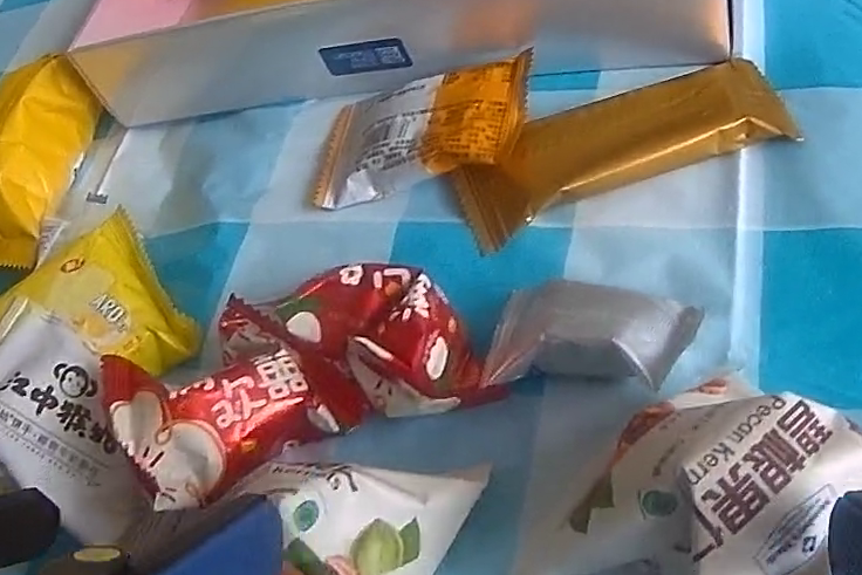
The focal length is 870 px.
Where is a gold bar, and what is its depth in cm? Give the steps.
Location: (634, 148)
Opposite edges: (461, 204), (773, 89)
Apparent size = sqrt((773 - 461)**2 + (204 - 89)**2) = 333 px
True size ~ 10.4 cm
Depth = focal length * true size / apparent size = 870 * 10.4 / 333 = 27.2 cm
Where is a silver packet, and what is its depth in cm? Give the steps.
Location: (599, 329)
Opposite edges: (496, 331), (694, 338)
Apparent size = sqrt((694 - 496)**2 + (338 - 331)**2) = 198 px
True size ~ 5.1 cm
Depth = focal length * true size / apparent size = 870 * 5.1 / 198 = 22.4 cm
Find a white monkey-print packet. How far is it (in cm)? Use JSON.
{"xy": [25, 411], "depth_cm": 21.4}
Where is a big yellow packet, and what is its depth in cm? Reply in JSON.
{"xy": [19, 165], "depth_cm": 29.3}
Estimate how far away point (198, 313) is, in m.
0.266
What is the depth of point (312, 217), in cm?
27.7
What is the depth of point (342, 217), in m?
0.275
